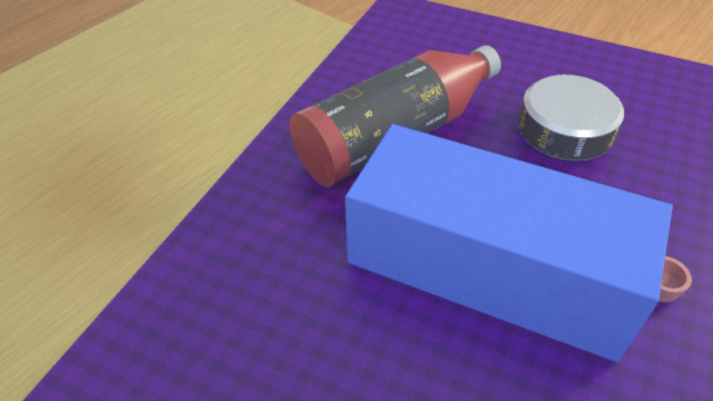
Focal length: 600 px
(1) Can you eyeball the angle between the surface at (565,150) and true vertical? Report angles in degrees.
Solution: Around 0°.
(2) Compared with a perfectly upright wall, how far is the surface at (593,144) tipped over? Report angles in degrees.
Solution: Around 0°.
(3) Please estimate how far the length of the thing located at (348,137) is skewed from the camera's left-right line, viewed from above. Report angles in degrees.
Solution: Around 37°.
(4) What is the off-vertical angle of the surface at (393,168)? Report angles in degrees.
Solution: Around 90°.
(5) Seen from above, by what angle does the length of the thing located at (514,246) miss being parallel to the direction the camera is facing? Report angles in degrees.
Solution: Around 64°.
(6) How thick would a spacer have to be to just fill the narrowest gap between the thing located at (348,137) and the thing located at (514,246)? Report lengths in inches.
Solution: Around 0.7 inches.
